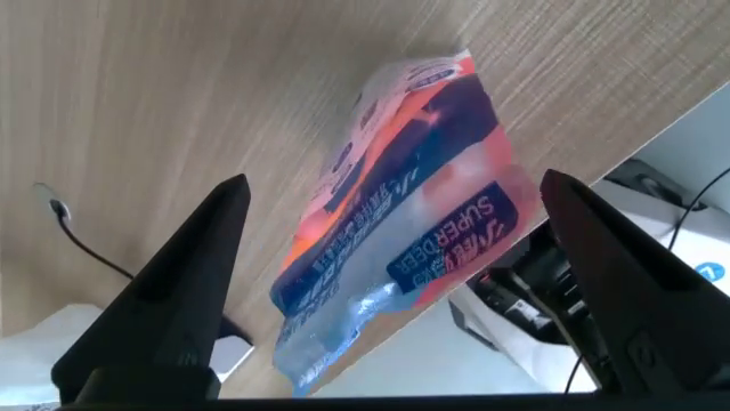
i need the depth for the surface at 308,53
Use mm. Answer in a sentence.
The range from the camera to the surface at 308,53 is 270 mm.
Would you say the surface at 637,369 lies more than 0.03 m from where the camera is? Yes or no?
Yes
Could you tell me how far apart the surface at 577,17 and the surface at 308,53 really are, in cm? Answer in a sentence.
The straight-line distance between the surface at 577,17 and the surface at 308,53 is 17.1 cm.
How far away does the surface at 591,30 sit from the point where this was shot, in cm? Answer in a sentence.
Relative to the camera, the surface at 591,30 sits at a depth of 20.8 cm.
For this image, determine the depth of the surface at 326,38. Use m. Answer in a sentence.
From where the picture was taken, the surface at 326,38 is about 0.261 m away.
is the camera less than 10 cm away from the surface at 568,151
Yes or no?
No
